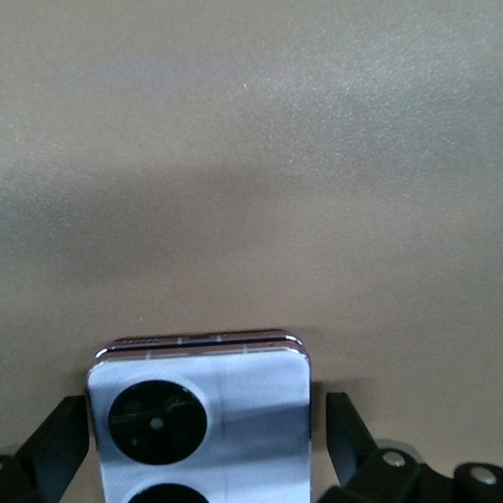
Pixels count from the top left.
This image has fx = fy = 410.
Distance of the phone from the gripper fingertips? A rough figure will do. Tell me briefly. Approximately 35 mm.
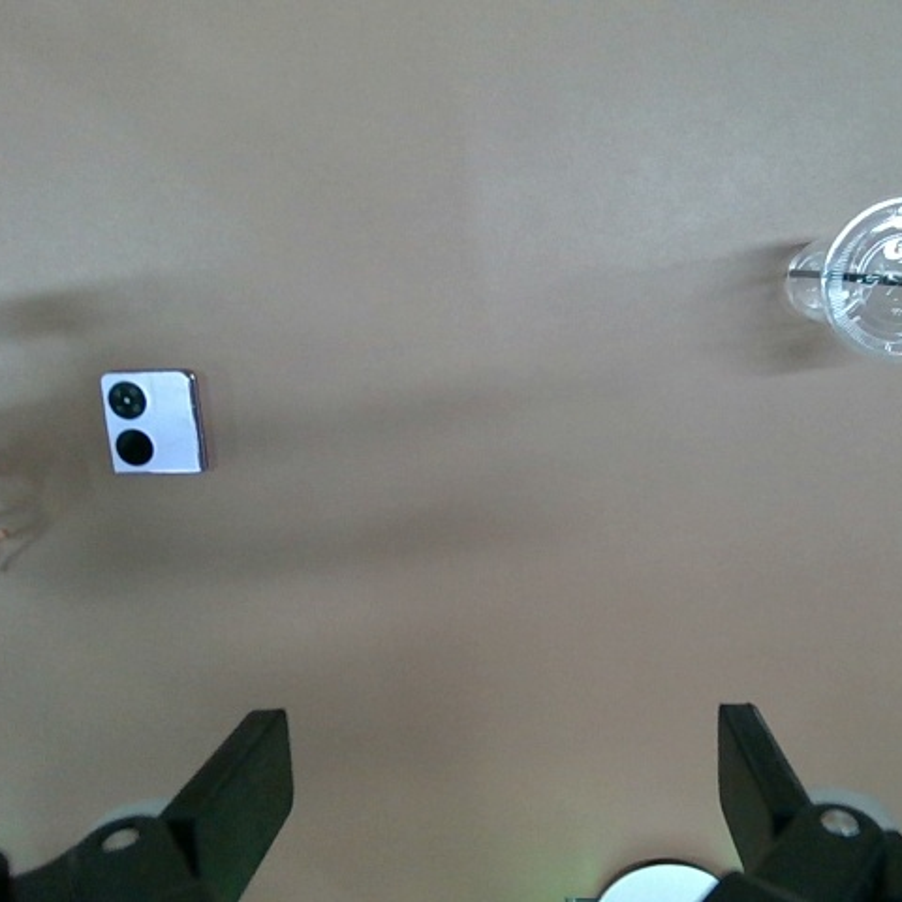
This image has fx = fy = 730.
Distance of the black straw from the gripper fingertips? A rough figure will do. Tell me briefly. Approximately 383 mm.
